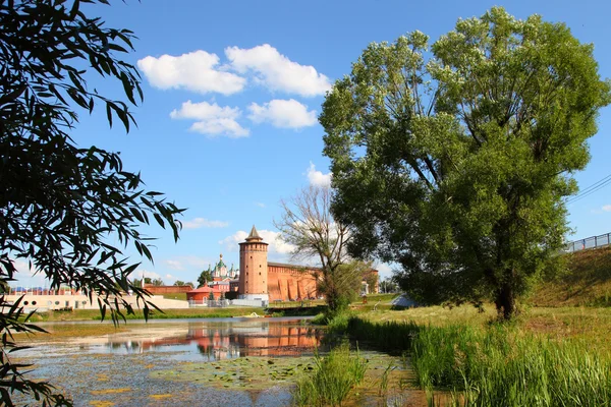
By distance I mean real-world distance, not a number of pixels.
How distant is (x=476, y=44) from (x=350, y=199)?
7.22 m

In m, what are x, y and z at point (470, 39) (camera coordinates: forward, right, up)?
(18.09, 5.99, 5.95)

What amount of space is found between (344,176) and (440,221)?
511 cm

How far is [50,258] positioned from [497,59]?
53.1 ft

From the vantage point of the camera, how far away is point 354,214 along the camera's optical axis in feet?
61.4

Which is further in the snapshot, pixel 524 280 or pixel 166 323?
pixel 166 323

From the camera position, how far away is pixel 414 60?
60.8ft

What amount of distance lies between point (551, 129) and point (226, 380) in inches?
467

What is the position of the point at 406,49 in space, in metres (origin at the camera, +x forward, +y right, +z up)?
(18.36, 3.72, 5.66)

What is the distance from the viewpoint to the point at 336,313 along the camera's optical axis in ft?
114

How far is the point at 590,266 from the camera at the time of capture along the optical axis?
29.3 metres

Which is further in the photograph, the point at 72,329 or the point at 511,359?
the point at 72,329

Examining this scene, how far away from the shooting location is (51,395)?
3.60m

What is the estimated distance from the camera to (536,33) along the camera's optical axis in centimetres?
1695

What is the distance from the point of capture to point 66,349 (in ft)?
67.3

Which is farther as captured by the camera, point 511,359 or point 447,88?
point 447,88

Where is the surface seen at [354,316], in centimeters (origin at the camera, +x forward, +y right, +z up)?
(2822, 279, -641)

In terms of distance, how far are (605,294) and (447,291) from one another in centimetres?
1132

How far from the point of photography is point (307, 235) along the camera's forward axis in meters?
41.5

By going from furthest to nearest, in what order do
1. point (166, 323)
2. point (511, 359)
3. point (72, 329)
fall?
1. point (166, 323)
2. point (72, 329)
3. point (511, 359)

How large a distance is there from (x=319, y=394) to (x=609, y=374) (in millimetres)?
4809

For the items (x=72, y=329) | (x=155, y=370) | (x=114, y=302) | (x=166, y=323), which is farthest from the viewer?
(x=166, y=323)

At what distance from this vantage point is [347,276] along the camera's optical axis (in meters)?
41.5
